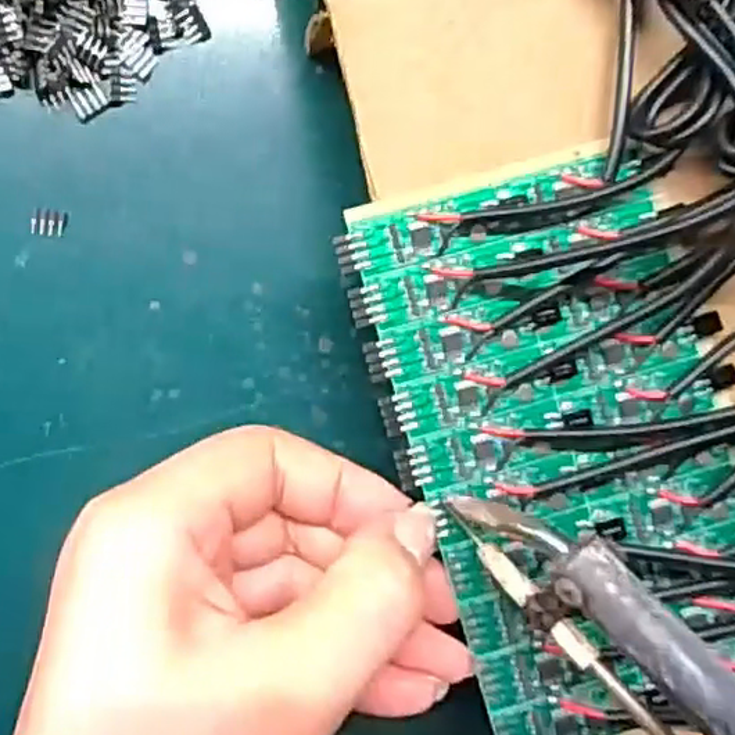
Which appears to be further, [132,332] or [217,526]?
[132,332]

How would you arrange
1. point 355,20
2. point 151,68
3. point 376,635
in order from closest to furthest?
point 376,635 < point 355,20 < point 151,68

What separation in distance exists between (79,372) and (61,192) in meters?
0.051

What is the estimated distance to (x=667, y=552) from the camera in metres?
0.223

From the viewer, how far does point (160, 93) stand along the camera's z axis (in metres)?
0.225

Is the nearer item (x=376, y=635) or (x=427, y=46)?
(x=376, y=635)

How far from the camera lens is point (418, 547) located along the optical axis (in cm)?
19.8

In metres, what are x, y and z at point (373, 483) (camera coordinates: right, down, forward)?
(0.000, 0.027, 0.209)

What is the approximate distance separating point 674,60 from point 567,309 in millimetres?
67

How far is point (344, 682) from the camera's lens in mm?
170

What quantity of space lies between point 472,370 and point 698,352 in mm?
56

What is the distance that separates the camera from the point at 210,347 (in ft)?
0.760

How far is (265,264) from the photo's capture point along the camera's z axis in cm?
23.5

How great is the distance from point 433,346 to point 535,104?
0.216 feet

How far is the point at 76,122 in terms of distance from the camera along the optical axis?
0.219 meters

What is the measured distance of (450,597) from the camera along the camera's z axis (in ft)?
0.696

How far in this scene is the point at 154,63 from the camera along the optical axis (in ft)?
0.736

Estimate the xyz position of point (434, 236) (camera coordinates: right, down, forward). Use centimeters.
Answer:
(1.6, -3.3, 20.6)

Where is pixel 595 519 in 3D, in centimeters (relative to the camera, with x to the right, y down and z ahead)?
(5.3, 3.5, 21.8)

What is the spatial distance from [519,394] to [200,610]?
0.092 meters

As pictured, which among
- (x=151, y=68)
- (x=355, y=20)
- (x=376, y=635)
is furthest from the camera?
(x=151, y=68)

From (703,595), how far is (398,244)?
0.111 meters

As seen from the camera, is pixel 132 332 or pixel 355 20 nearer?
pixel 355 20
